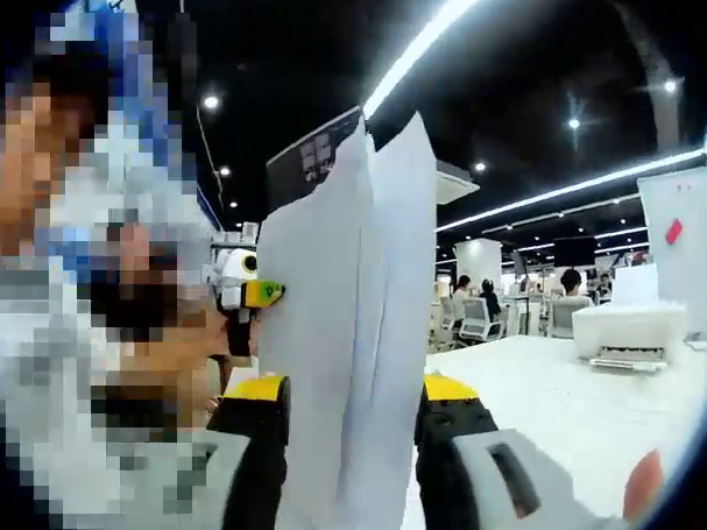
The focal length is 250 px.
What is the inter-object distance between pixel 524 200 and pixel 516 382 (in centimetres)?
435.7

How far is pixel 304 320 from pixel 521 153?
12.263 ft

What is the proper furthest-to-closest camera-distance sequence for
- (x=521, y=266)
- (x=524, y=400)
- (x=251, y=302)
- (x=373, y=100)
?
(x=521, y=266)
(x=373, y=100)
(x=524, y=400)
(x=251, y=302)

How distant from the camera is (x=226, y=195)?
4.153m

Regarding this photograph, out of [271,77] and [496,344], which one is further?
[271,77]

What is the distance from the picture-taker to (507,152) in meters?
2.636

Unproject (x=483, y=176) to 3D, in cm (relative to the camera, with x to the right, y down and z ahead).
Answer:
(206.8, -140.8, 331.5)

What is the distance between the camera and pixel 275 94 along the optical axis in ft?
6.804

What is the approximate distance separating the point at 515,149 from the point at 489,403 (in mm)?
3472

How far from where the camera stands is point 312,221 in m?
0.199

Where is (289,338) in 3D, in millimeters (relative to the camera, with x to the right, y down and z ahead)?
(-55, 63, 198)

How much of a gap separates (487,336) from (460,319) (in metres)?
0.715

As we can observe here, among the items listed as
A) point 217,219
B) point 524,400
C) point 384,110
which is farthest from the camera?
point 217,219

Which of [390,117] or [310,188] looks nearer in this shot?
[310,188]

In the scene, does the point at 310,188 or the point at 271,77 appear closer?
the point at 310,188

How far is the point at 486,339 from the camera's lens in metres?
2.630

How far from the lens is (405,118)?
2.379m

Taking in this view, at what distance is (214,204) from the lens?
4051 millimetres

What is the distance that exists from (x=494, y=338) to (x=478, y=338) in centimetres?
23.7

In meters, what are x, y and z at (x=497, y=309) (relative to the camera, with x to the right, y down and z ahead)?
(1.851, 0.561, 2.717)

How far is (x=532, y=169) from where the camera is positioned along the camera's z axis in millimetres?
2825

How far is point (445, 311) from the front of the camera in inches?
150.65

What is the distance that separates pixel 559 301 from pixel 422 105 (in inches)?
94.44
